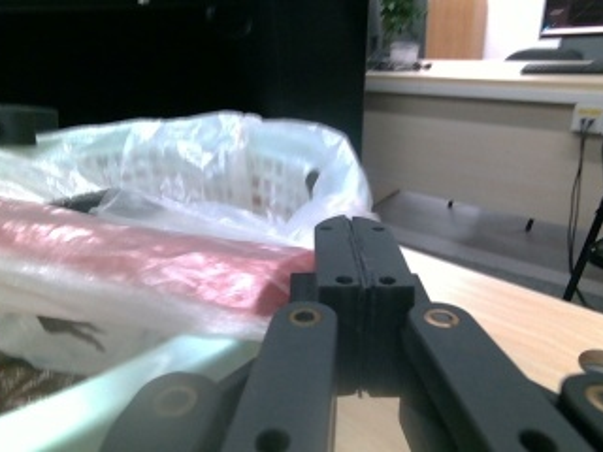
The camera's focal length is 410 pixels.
[request] Estimate how far the spot at (x=513, y=238) lies from the spot at (x=215, y=170) in the physical scene.
[A] 1.88 meters
[B] 1.00 meters
[reply] A
[request] Compute the depth of the spot at (x=189, y=34) in camera coordinates.
[A] 3.03 meters
[B] 12.73 meters
[C] 6.21 meters
[D] 1.48 meters
[reply] D
[request] Depth to the spot at (x=215, y=170), please.
[A] 0.10 meters
[B] 0.39 meters
[C] 0.25 meters
[D] 0.16 meters
[reply] C
[request] Along the viewing direction, how far away is the spot at (x=168, y=70)?
[A] 1.43 meters
[B] 2.62 meters
[C] 4.79 meters
[reply] A
[request] Find the depth of the spot at (x=368, y=274).
[A] 0.22 meters
[B] 0.05 meters
[C] 0.08 meters
[D] 0.14 meters
[reply] C
[request] Quick one: depth of the spot at (x=551, y=121)?
[A] 1.32 meters
[B] 2.54 meters
[C] 4.88 meters
[reply] A
[request] In terms of distance from the camera, does the spot at (x=362, y=76) exceed the spot at (x=513, y=238)?
[A] Yes
[B] No
[reply] B
